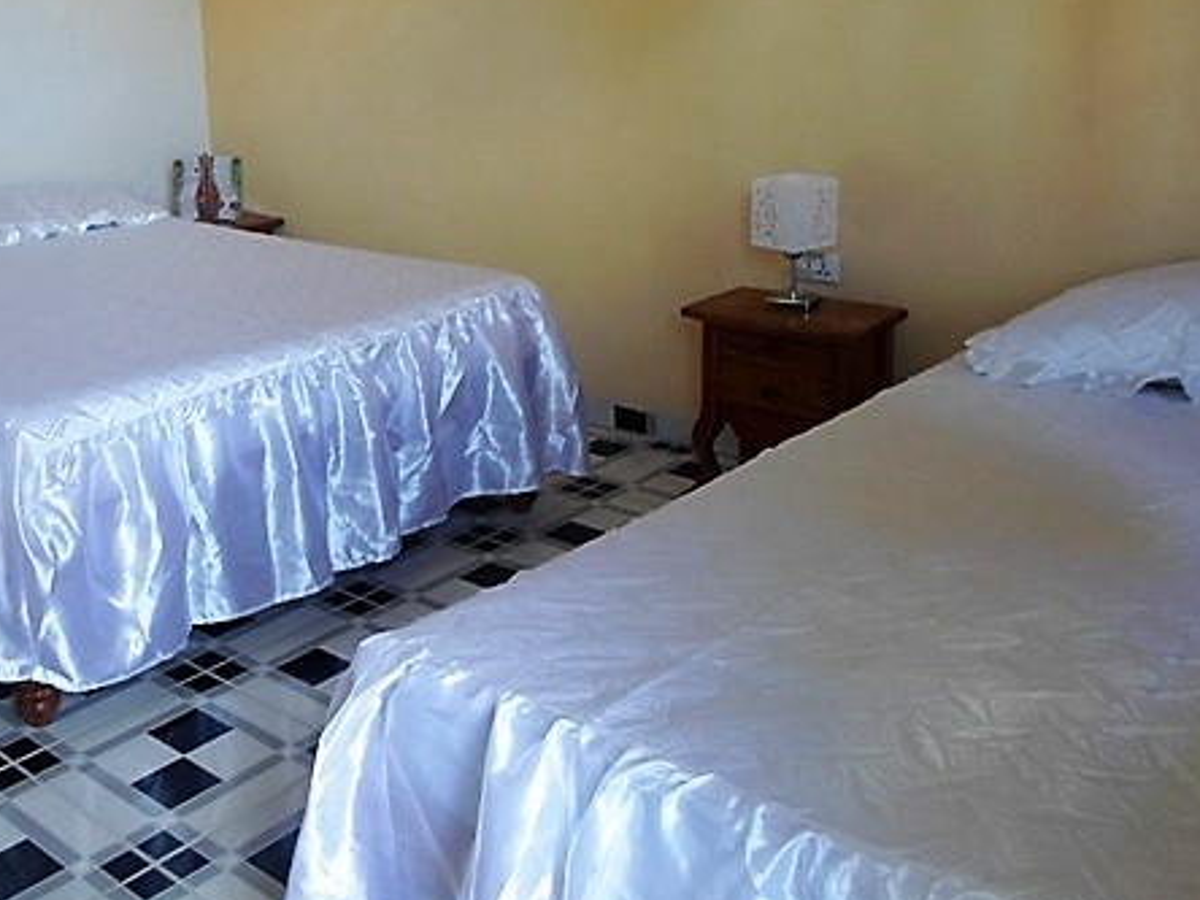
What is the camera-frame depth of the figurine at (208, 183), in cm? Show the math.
Edge pixels: (209, 153), (208, 222)
Real span parallel to the image plane ~ 26.5 cm
Apparent span = sqrt((209 - 208)**2 + (222 - 153)**2) = 69 px
Focal length ~ 1250 px
Distance from the camera = focal length * real span / apparent span = 1250 * 26.5 / 69 = 480.1 cm
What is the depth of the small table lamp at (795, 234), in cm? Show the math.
Edge pixels: (793, 171), (793, 308)
Real span parallel to the image plane ~ 35.5 cm
Apparent span = 308 - 171 = 137 px
Distance from the camera = focal length * real span / apparent span = 1250 * 35.5 / 137 = 323.9 cm
